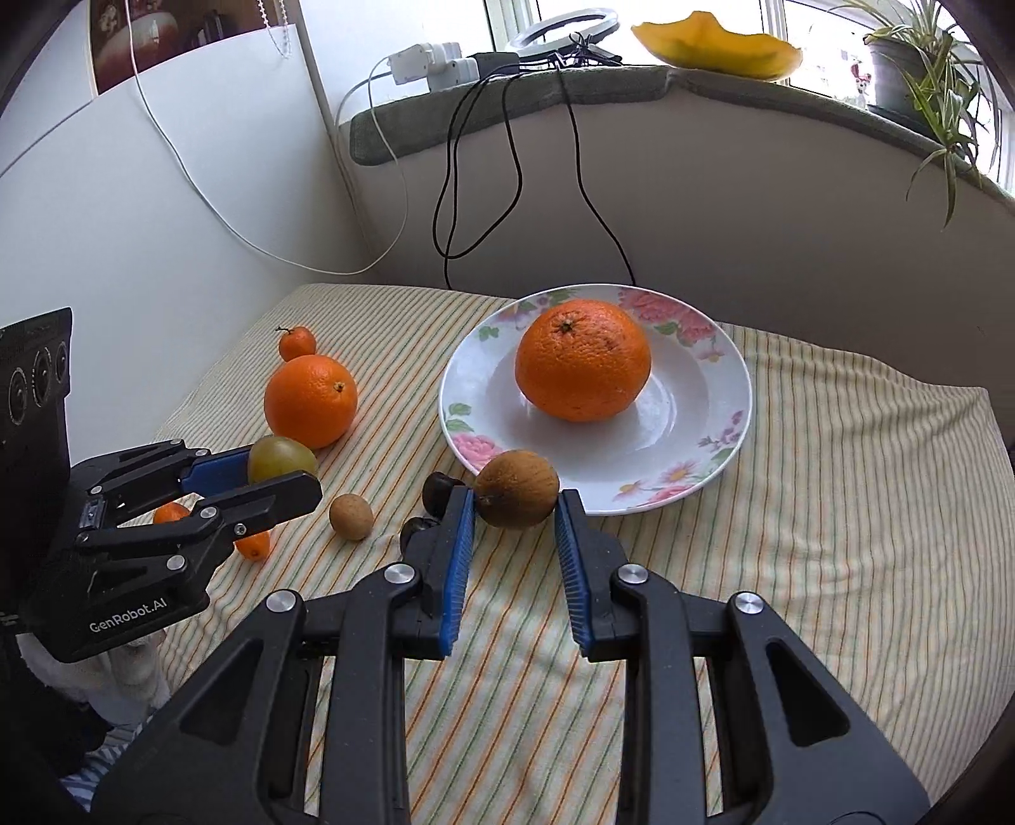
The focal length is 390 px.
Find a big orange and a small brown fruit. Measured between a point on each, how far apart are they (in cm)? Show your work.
Big orange: pixel (583, 362), depth ≈ 18.6 cm
Small brown fruit: pixel (516, 488), depth ≈ 11.2 cm
Difference across the image ≈ 5.5 cm
Depth difference = 18.6 - 11.2 = 7.4 cm
Total distance = √(difference across the image² + depth difference²) = √(5.5² + 7.4²) = 9.2 cm
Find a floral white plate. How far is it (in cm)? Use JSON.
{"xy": [674, 439], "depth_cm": 19.8}
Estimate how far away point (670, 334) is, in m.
0.242
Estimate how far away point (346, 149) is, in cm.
44.7
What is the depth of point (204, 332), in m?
0.366
